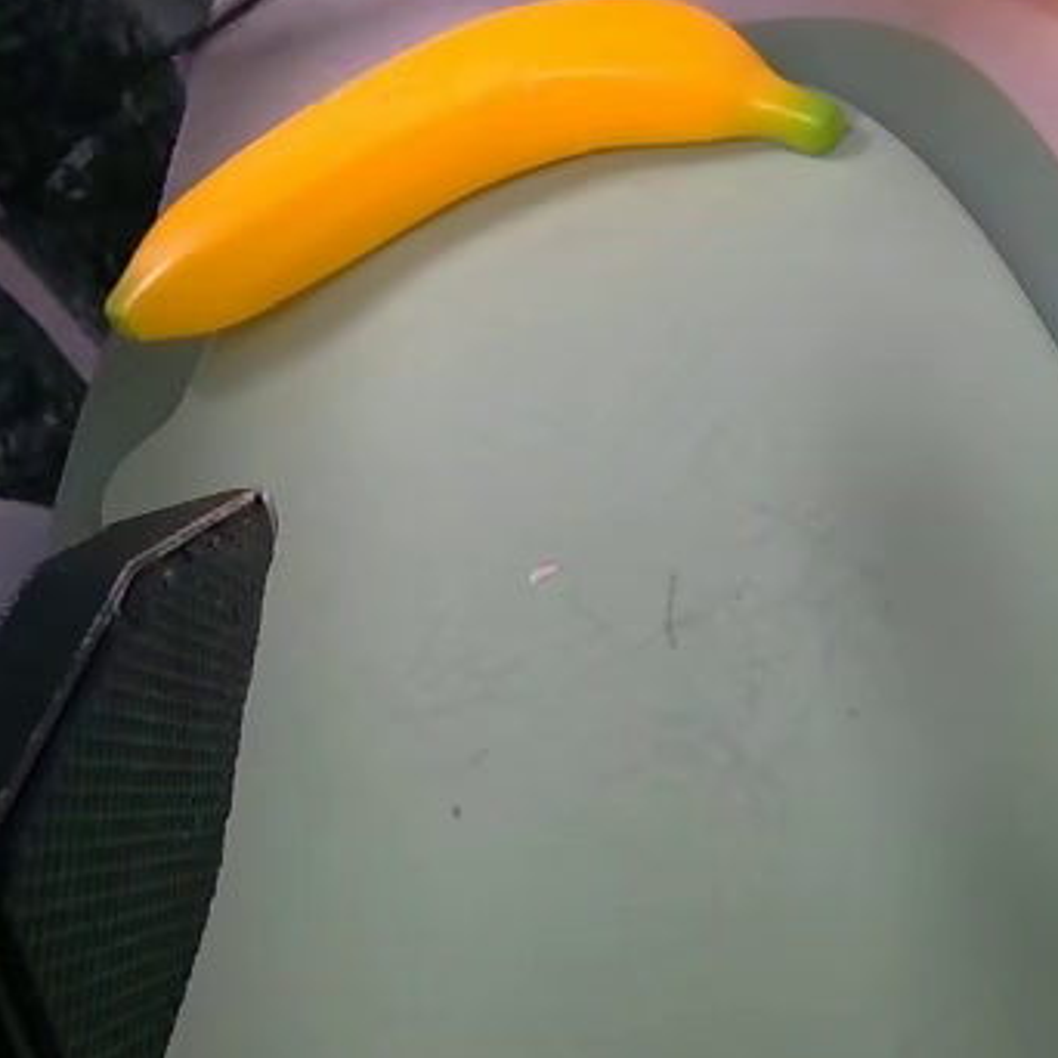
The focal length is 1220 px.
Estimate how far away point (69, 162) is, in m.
0.798
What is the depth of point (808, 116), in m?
0.248
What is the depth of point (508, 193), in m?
0.274
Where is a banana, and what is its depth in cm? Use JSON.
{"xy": [542, 81], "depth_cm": 25.6}
